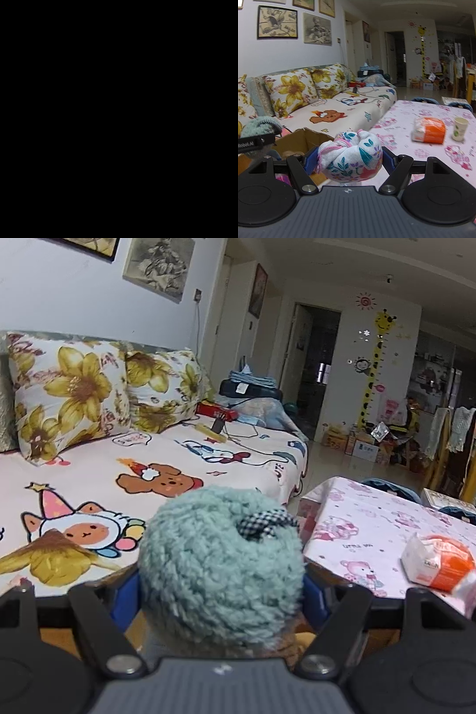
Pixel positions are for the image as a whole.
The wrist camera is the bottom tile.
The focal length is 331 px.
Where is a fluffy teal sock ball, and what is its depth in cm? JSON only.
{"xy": [218, 569], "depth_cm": 10.1}
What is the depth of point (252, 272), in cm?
235.5
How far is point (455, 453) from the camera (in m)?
1.72
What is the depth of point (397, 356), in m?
3.06
